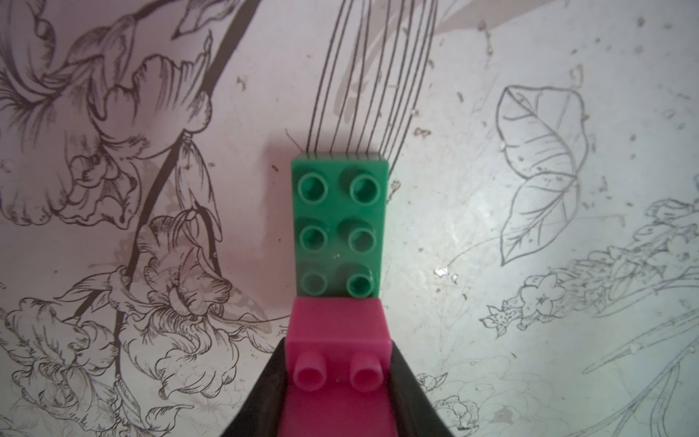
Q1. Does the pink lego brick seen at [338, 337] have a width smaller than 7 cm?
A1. yep

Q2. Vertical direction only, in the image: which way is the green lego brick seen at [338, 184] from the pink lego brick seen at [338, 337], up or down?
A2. up

